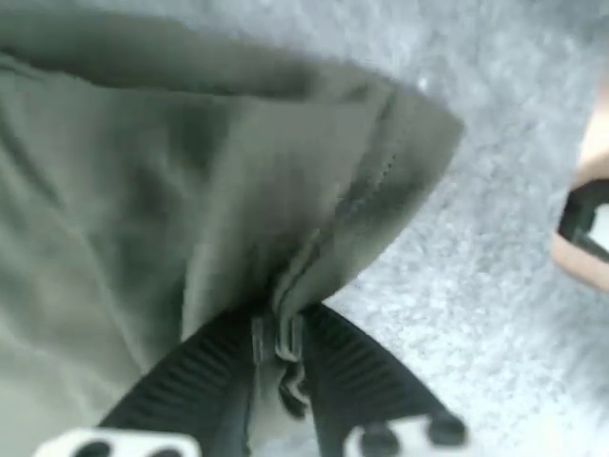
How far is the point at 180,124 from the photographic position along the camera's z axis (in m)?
0.10

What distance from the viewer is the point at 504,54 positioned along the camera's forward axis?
10.1 cm

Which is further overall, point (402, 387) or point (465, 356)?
point (465, 356)

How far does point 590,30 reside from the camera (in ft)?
0.32

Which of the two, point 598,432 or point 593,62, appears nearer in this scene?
point 593,62

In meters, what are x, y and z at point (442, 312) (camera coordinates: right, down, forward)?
(0.045, 0.027, 0.138)

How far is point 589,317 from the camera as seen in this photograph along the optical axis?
14.1 centimetres

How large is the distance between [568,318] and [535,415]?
0.151ft

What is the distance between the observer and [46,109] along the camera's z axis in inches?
3.86

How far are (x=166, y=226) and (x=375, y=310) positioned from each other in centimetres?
6.9

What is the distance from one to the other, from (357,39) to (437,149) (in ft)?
0.10

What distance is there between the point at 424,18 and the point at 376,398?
8.4cm

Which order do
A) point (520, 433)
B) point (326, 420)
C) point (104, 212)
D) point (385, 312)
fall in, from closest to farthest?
point (326, 420) → point (104, 212) → point (385, 312) → point (520, 433)

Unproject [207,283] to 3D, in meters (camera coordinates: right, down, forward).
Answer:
(-0.027, 0.015, 0.121)

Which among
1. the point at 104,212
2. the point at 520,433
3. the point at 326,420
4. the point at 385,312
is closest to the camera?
the point at 326,420

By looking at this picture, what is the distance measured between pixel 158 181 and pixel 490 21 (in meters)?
0.09

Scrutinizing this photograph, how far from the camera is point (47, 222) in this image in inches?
4.44

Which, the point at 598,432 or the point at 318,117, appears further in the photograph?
the point at 598,432

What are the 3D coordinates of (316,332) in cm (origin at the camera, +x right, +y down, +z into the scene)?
(0.4, 2.7, 11.4)

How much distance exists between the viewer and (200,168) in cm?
10.6

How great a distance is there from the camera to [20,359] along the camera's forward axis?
132 millimetres

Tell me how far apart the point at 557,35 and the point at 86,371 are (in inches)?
6.24

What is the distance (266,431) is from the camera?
0.15 meters
